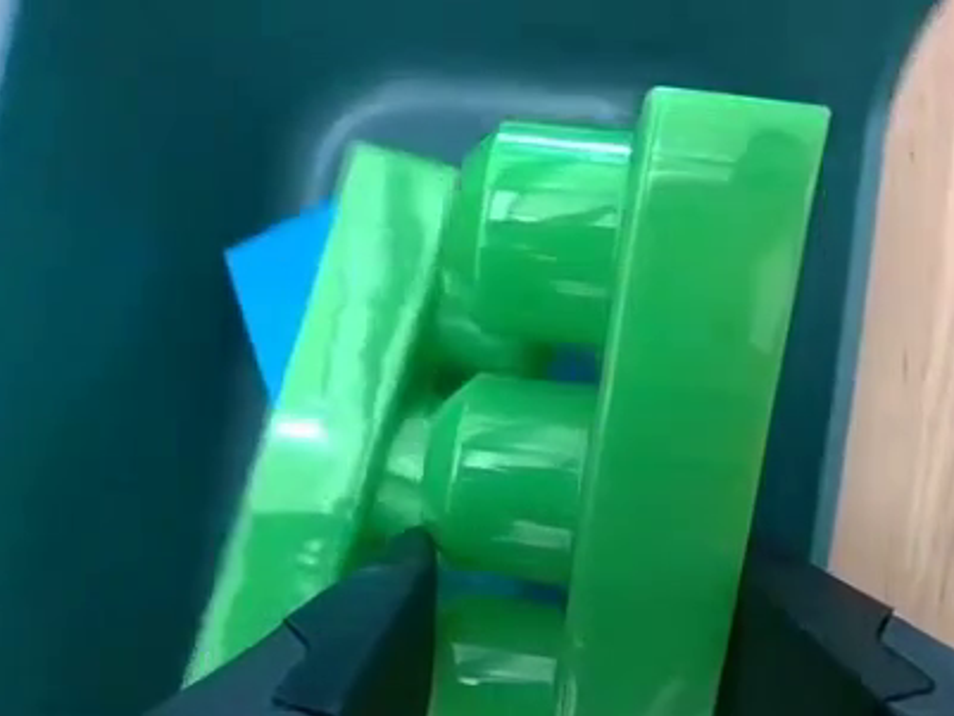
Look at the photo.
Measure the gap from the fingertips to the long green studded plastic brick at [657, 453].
3.2 cm
